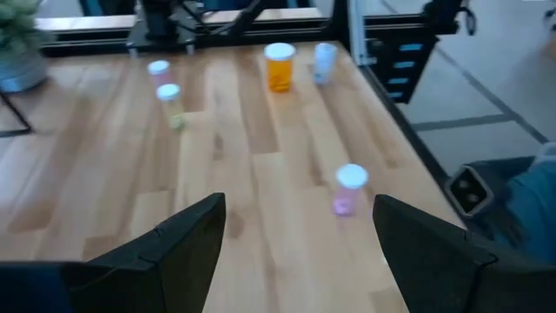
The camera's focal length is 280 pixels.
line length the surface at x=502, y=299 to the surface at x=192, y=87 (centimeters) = 48.0
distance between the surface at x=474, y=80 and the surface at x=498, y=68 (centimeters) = 34.1
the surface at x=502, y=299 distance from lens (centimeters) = 5.5
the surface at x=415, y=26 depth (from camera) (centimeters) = 59.3
